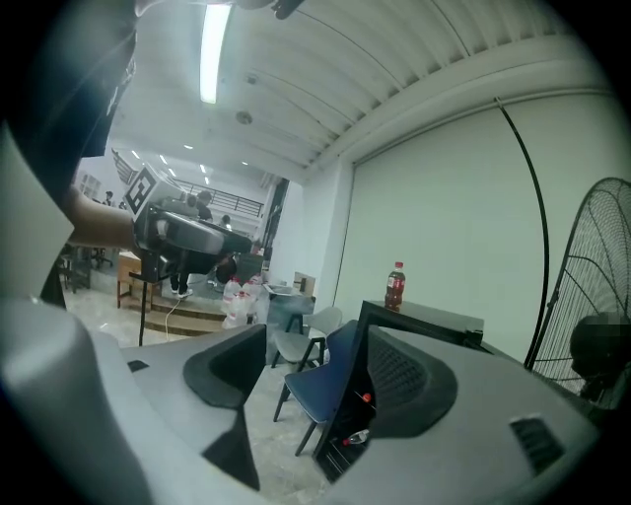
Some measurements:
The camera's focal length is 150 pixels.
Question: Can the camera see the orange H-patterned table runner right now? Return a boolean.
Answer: false

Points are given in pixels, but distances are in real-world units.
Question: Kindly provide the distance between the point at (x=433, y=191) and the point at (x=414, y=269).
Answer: about 61.1cm

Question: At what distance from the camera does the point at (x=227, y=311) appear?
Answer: about 175.9cm

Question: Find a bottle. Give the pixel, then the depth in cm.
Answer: (x=394, y=287), 46.7cm

